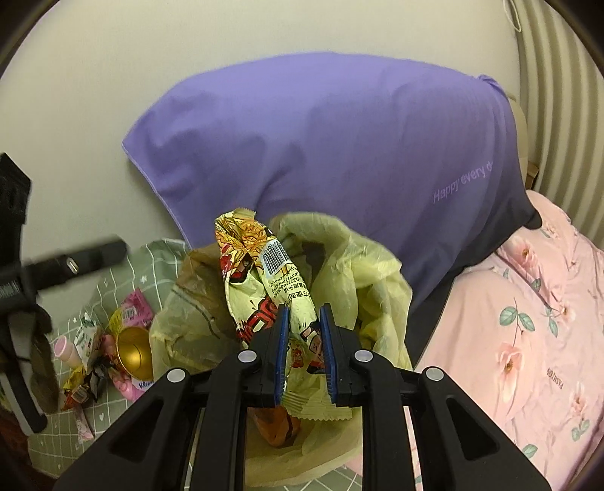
### Estimate the camera's range to the gold cup at <132, 351>.
21.7cm.

### Compare the green checked sheet at <113, 287> with the yellow-green trash bag at <362, 272>: which one is closer to the camera?
The yellow-green trash bag.

### What's the camera's distance to the pink packet at <138, 308>?
26.7cm.

### From the camera, how far is the crumpled yellow snack wrapper at <264, 280>?
13.1cm.

### Work out how far the point at <206, 284> is from the camera's viewpoint.
22.6cm.

### quick check: the point at <373, 194> or the point at <222, 119> closer to cam?
The point at <222, 119>.

